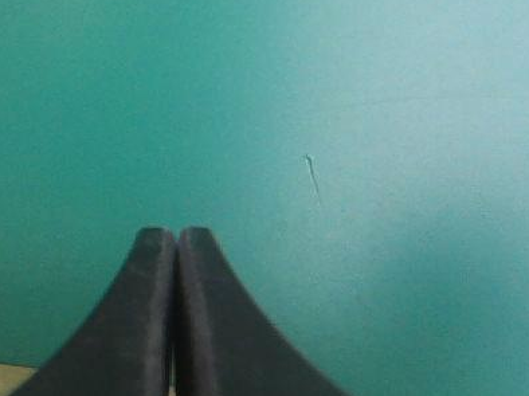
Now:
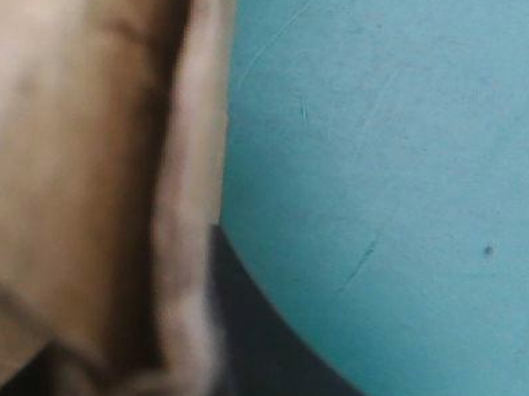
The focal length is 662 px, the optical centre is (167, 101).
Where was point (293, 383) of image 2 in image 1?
on the gripper
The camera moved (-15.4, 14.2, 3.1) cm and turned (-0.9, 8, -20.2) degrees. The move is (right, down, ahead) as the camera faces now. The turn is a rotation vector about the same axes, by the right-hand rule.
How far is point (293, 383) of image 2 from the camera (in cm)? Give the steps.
In image 1: it moves with the camera, so can't triangulate
Depth by eye ≈ 7.3 cm
